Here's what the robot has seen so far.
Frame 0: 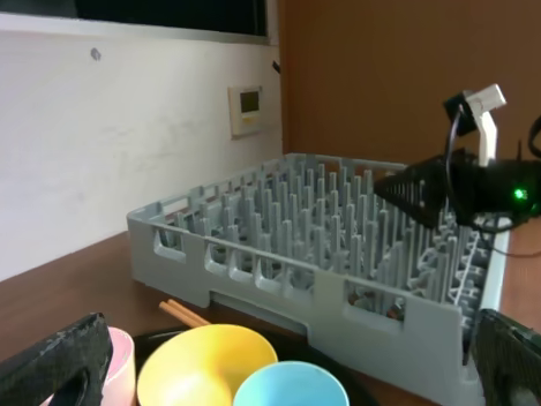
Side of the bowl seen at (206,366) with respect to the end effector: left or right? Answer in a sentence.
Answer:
The answer is left.
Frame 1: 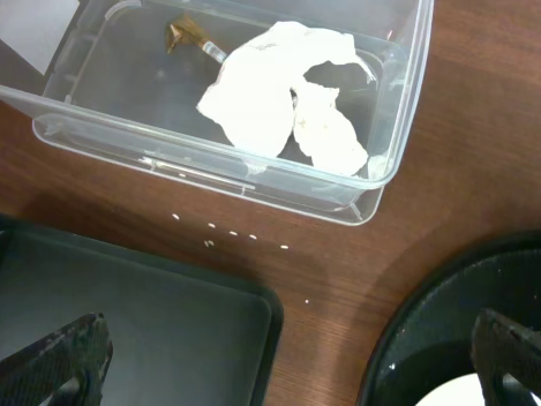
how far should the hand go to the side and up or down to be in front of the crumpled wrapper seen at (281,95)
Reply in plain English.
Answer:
Needs 0.4 inches left and 0.4 inches up to point at the crumpled wrapper seen at (281,95).
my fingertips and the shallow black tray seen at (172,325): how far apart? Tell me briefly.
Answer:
Around 9.7 inches to the shallow black tray seen at (172,325).
